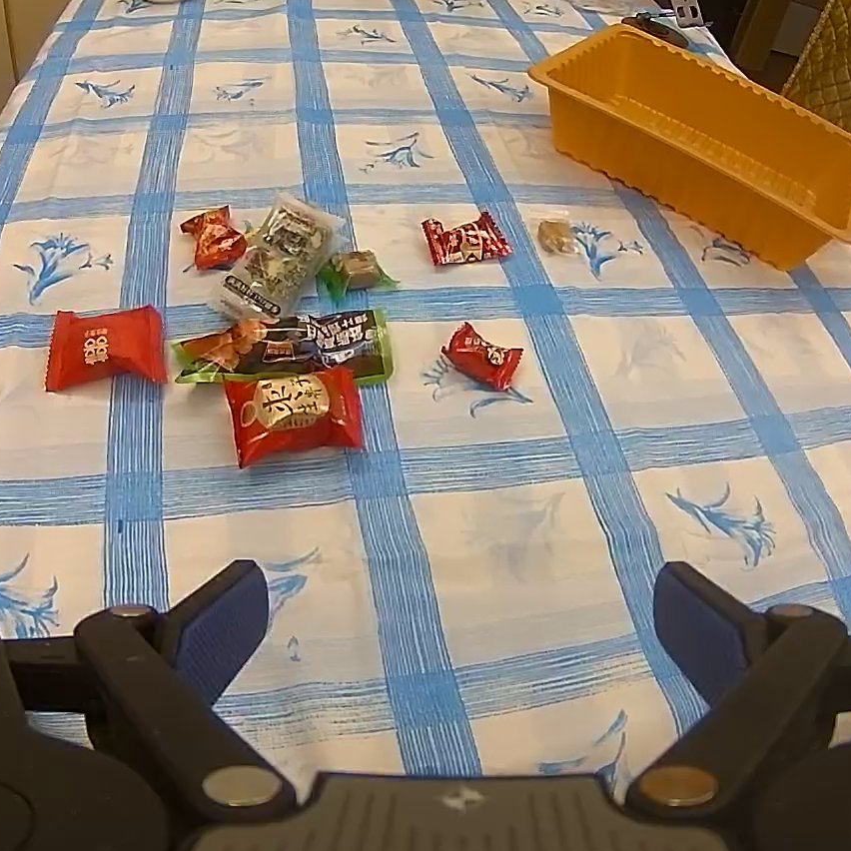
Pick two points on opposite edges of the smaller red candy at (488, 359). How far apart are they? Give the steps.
True size ≈ 3.8 cm
Opposite edges: (450, 341), (515, 372)
Apparent size = √((515 − 450)² + (372 − 341)²) = 72 px
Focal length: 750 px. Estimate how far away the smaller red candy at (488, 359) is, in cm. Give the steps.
Distance from the camera = focal length × true size / apparent size = 750 × 3.8 / 72 = 39.6 cm
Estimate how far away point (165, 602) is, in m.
0.291
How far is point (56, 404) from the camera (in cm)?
34.4
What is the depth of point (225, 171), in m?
0.490
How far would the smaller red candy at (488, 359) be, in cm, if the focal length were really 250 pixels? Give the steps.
Distance from the camera = focal length × true size / apparent size = 250 × 3.8 / 72 = 13.2 cm
